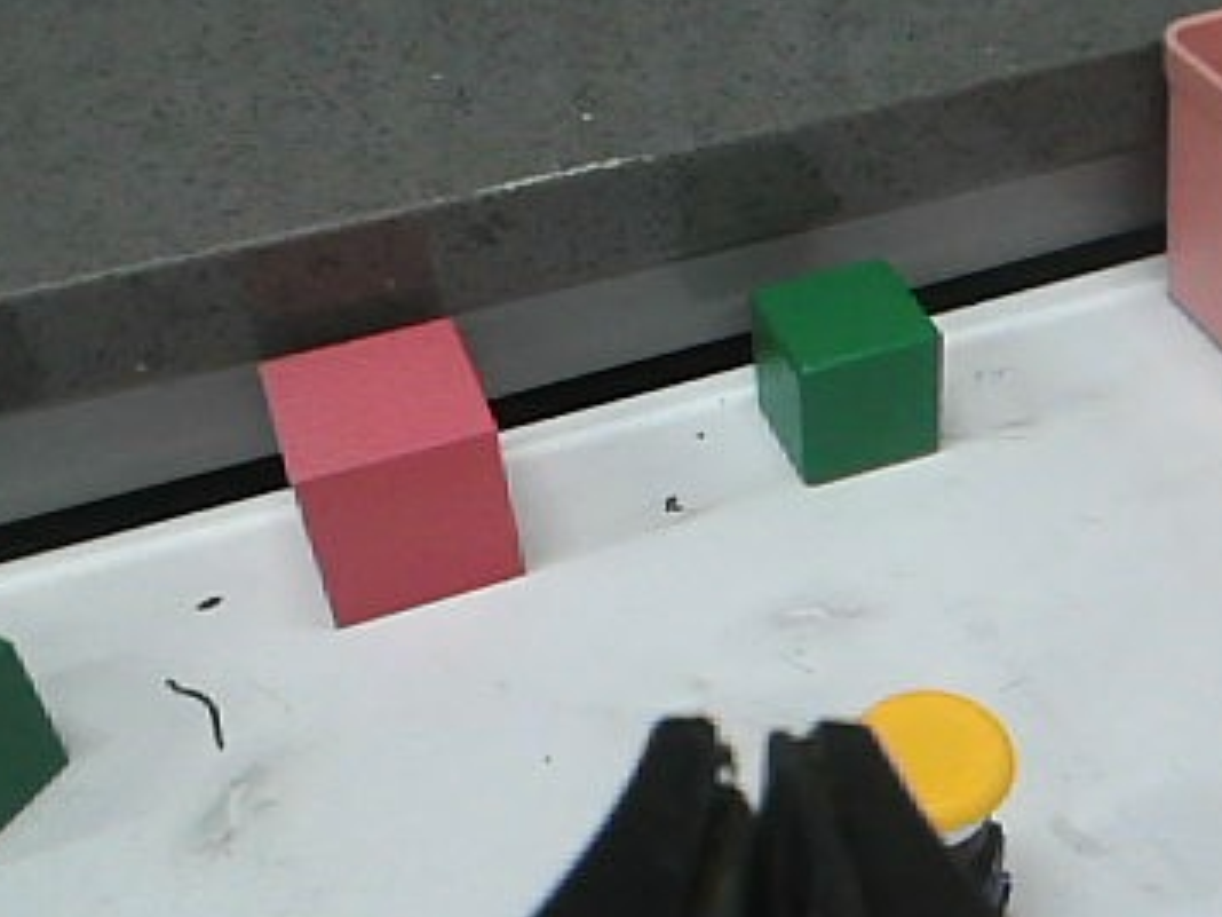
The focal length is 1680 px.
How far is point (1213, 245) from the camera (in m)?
0.568
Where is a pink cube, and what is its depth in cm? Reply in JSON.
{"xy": [386, 431], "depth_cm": 48.4}
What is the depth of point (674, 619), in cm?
50.6
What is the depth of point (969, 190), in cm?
58.4
